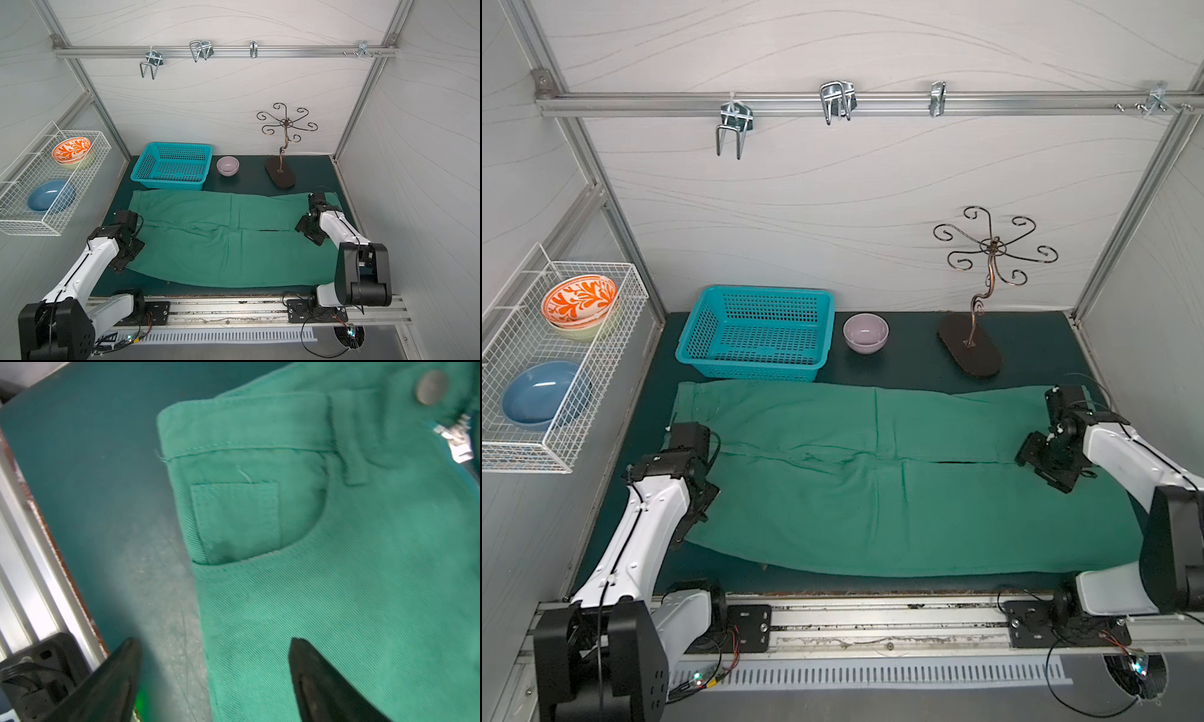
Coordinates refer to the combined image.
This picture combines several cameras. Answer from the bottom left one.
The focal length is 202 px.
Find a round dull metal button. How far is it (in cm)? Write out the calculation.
Pixel: (431, 387)
Endpoints: (418, 380), (445, 393)
Size in pixels = √((445 - 418)² + (393 - 380)²) = 30 px
Real size ≈ 1.7 cm
Distance from the camera = focal length × real size / size in pixels = 202 × 1.7 / 30 = 11.4 cm
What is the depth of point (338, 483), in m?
0.131
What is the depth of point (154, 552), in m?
0.154
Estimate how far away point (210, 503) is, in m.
0.144
